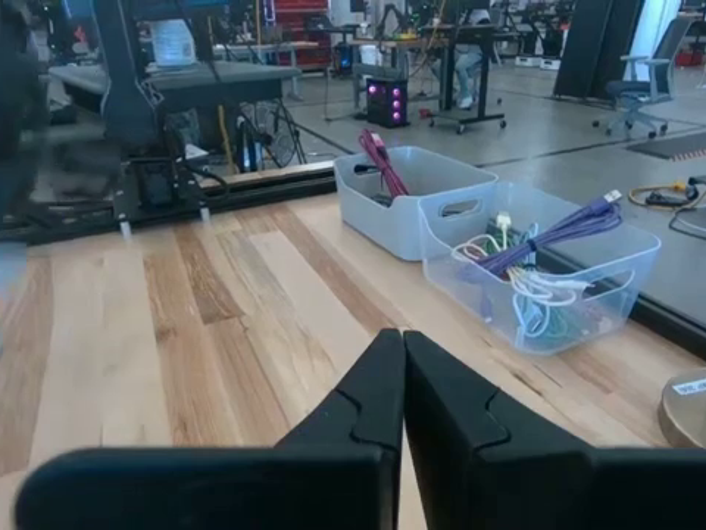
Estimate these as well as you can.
I'm trying to figure out if the spot at pixel <603, 414> or the spot at pixel <508, 239> is closer to the camera. Which? Tell me briefly.
Answer: The spot at pixel <603, 414> is the nearer one.
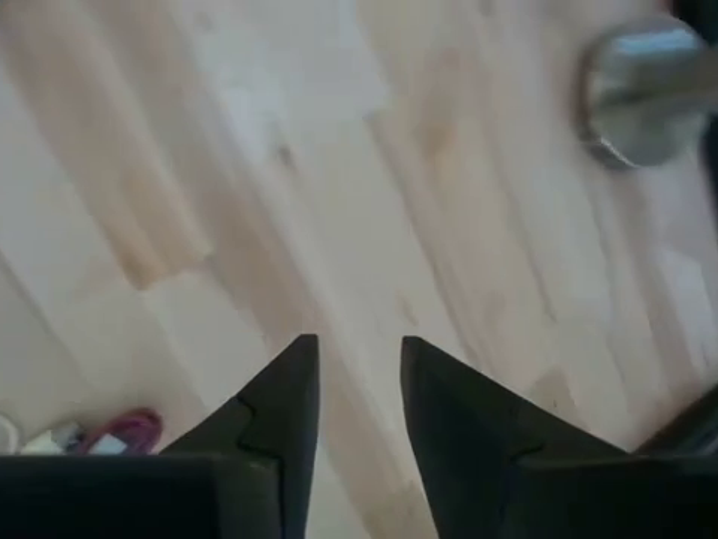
I'm trying to figure out if the spot at pixel <59, 201> or the spot at pixel <397, 101> is closer to the camera. Which? Tell me briefly.
Answer: The spot at pixel <59, 201> is the nearer one.
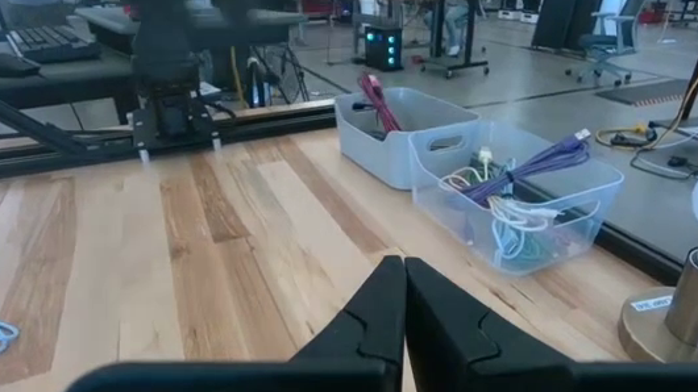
I'm trying to figure out if the spot at pixel <564, 40> or the spot at pixel <669, 79> is closer to the camera. Which? Tell me briefly.
Answer: The spot at pixel <669, 79> is the nearer one.
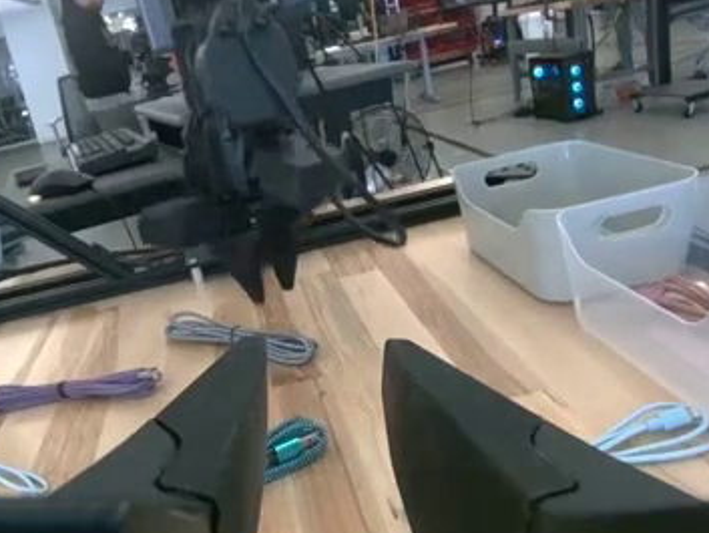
I'm trying to figure out if the spot at pixel <201, 216> or the spot at pixel <7, 119> is closer to the camera. Which? Tell me briefly.
Answer: The spot at pixel <201, 216> is the nearer one.
